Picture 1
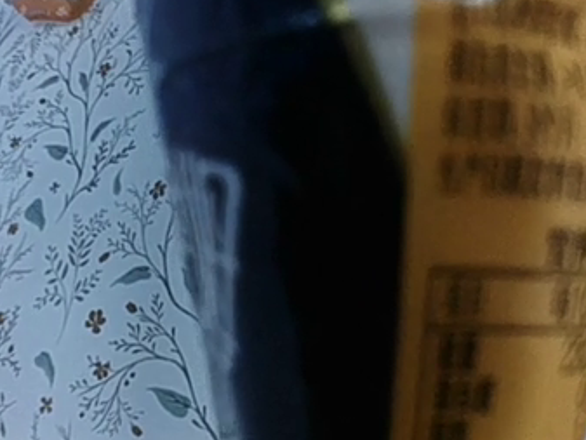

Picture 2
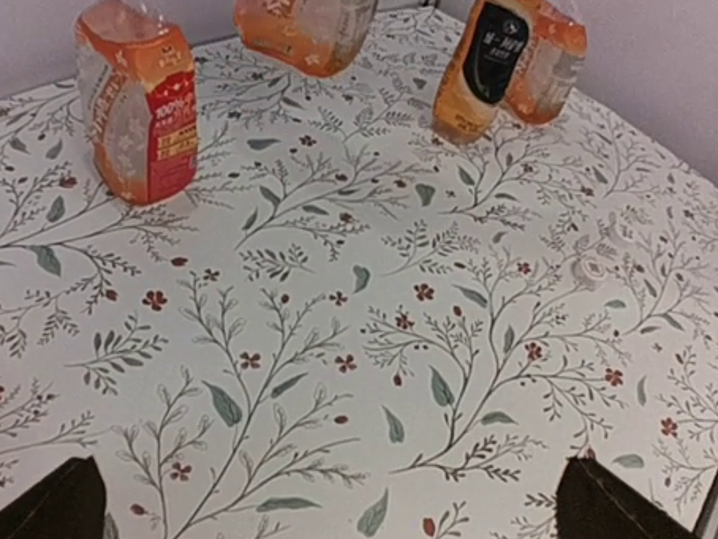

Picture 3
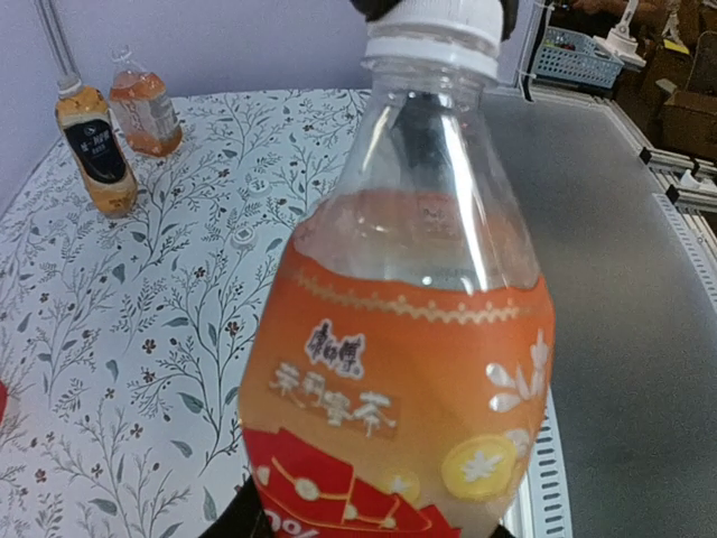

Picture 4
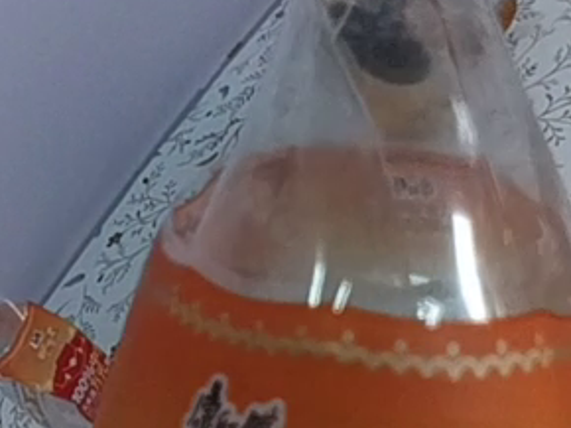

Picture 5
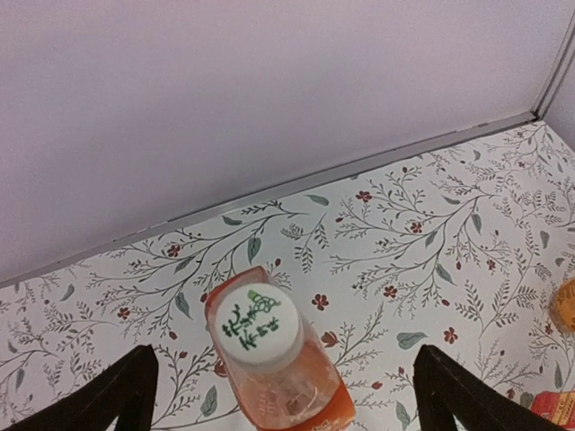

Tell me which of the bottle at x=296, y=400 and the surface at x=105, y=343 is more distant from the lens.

The surface at x=105, y=343 is the farther one.

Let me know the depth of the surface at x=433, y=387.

The camera is 7.5cm from the surface at x=433, y=387.

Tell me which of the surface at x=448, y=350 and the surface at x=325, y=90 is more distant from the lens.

The surface at x=325, y=90 is farther.

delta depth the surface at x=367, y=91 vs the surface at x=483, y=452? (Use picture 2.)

My estimate is 27.9cm.

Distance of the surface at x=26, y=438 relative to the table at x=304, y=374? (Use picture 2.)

roughly 17.8cm

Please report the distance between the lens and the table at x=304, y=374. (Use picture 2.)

Approximately 34.0cm.

